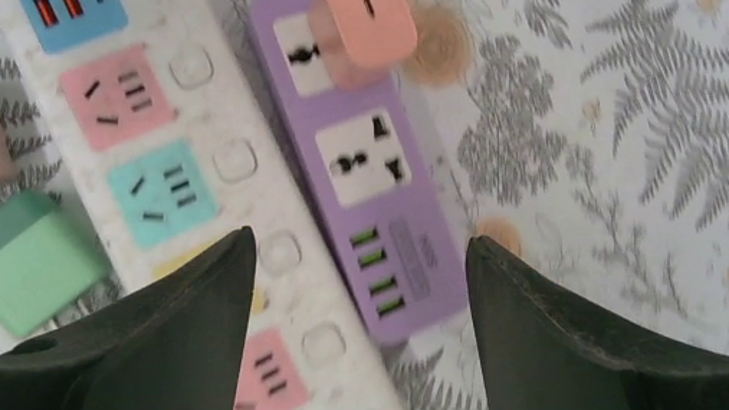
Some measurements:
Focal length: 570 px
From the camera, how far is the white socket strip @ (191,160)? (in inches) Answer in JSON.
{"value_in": 8.9}

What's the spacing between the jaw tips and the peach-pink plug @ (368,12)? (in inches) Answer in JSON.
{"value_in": 3.7}

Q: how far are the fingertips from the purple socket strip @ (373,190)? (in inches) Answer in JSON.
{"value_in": 3.6}

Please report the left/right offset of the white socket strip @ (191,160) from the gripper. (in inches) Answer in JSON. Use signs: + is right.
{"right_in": -2.7}

